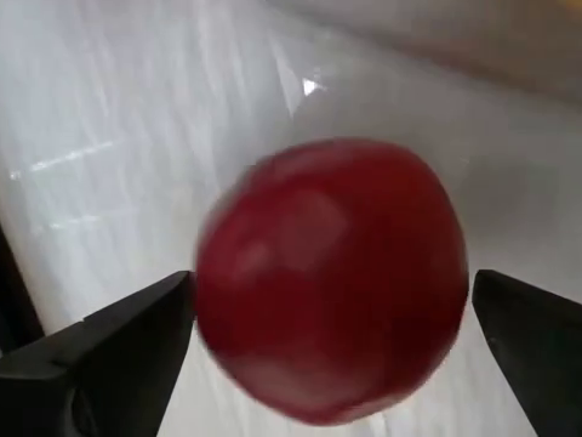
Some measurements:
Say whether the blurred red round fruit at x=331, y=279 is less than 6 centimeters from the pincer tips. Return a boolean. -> true
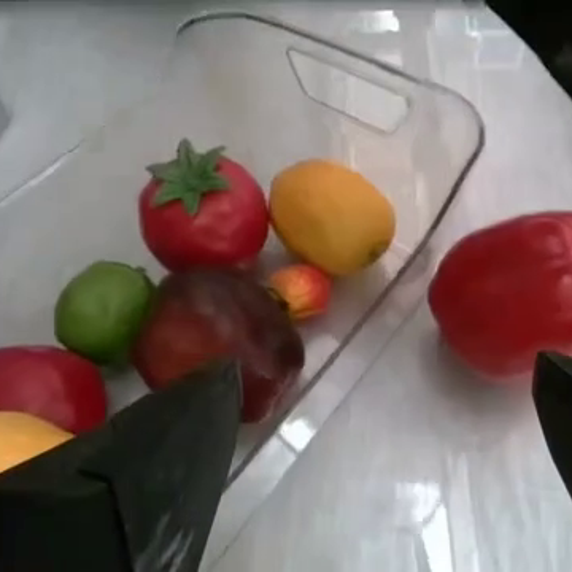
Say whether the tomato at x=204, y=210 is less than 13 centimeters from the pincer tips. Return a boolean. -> false
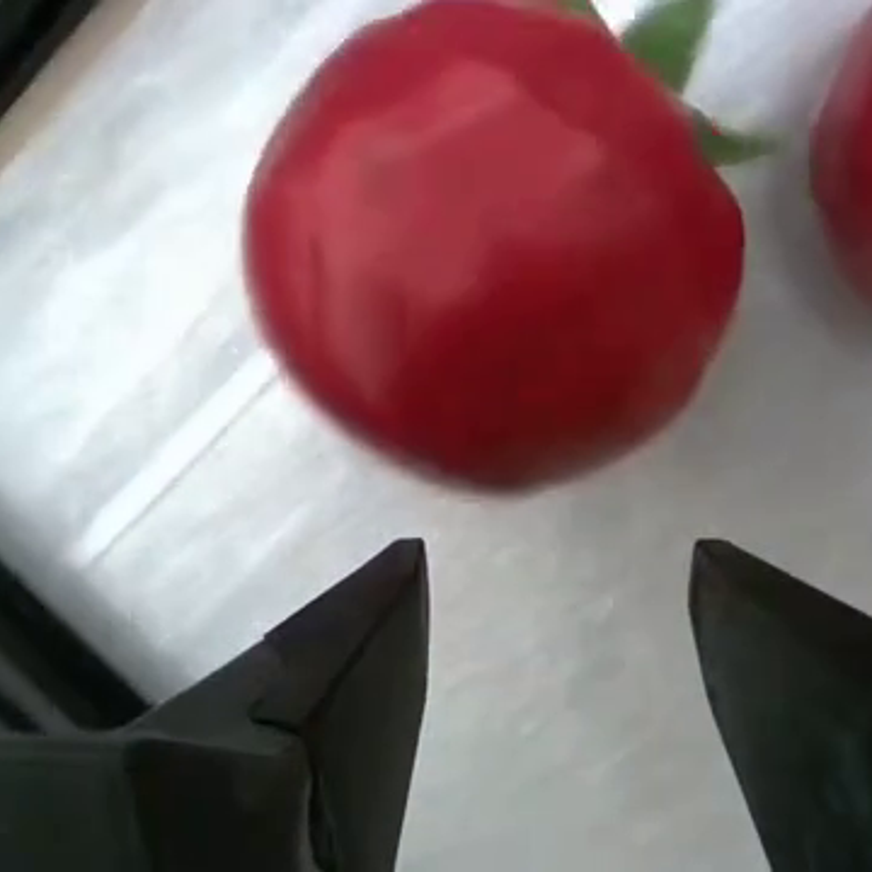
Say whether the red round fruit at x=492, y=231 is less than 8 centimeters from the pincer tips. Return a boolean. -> true
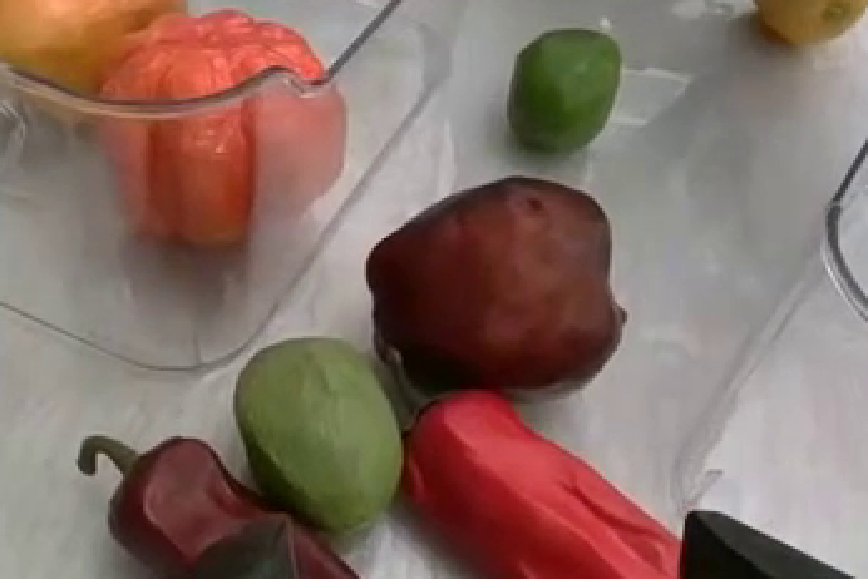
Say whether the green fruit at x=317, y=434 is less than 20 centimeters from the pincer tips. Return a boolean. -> true
